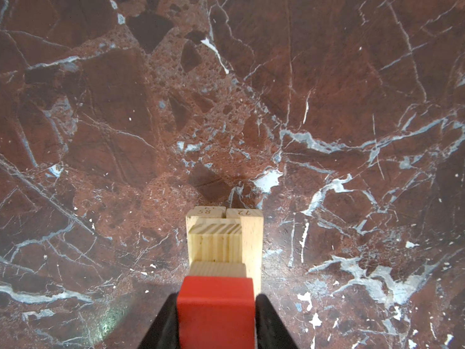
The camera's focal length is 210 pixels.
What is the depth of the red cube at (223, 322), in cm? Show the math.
Physical size ≈ 3.0 cm
Edges: (178, 321), (254, 323)
Apparent size = √((254 − 178)² + (323 − 321)²) = 76 px
Distance from the camera = focal length × physical size ÷ apparent size = 210 × 3.0 ÷ 76 = 8.3 cm
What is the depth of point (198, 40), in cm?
14.6
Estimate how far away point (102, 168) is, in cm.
17.2
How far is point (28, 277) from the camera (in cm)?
20.2
